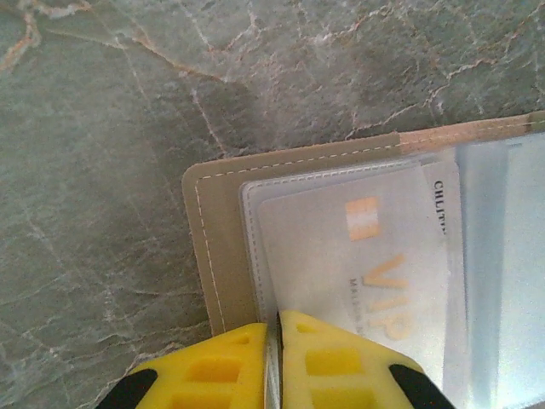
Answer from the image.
Q1. Find the card holder and give the pixel.
A1. <223, 256>

Q2. Find the VIP card and give the pixel.
A2. <358, 265>

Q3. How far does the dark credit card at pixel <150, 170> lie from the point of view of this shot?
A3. This photo doesn't show any dark credit card.

Q4. How far into the scene is the spot at pixel <528, 120>, counting from the camera?
A4. about 10.3 cm

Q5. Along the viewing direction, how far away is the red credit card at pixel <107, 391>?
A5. The camera can't see the red credit card from here.

Q6. Give the depth of the spot at pixel <423, 275> relative to the camera.
A6. about 9.8 cm

